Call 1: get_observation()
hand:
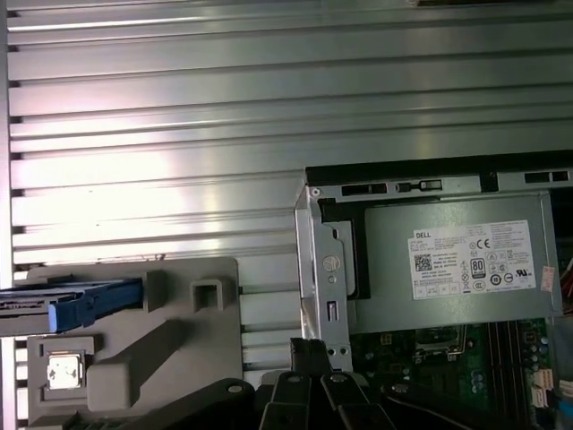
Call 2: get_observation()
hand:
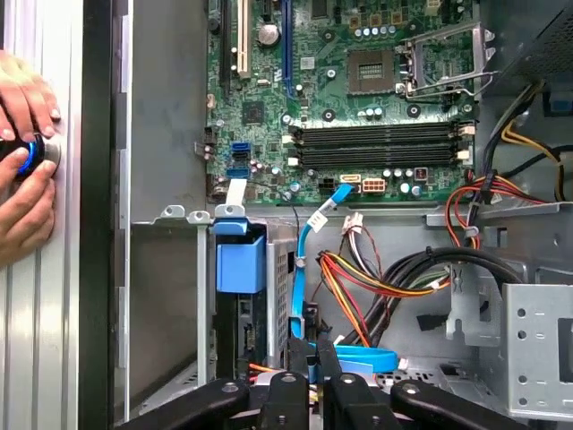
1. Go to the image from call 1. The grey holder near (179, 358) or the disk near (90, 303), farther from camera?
The grey holder is more distant.
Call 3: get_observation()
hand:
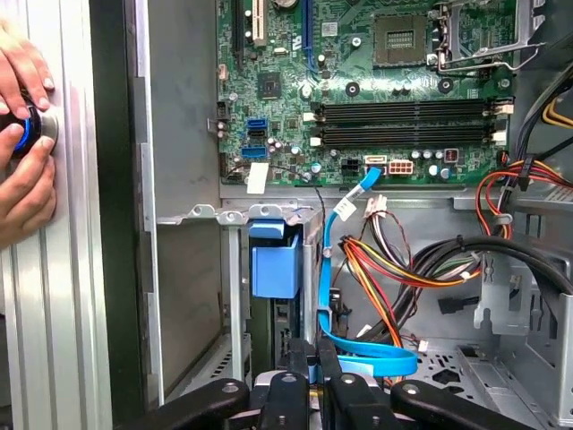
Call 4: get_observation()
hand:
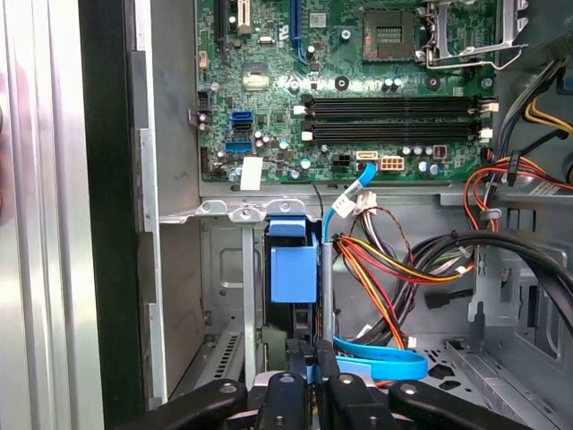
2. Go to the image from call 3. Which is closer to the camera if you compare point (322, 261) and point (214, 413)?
Point (214, 413) is closer to the camera.
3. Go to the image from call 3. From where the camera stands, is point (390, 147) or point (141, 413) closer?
Point (141, 413) is nearer the lens.
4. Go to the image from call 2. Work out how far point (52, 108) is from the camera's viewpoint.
The camera is 397 millimetres from point (52, 108).
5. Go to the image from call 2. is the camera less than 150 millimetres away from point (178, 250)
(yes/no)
no
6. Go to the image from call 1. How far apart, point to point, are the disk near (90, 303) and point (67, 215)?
approx 177 millimetres
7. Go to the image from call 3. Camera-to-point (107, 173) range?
Maybe 176 millimetres.
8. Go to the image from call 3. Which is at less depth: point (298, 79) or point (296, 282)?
The closer one is point (296, 282).
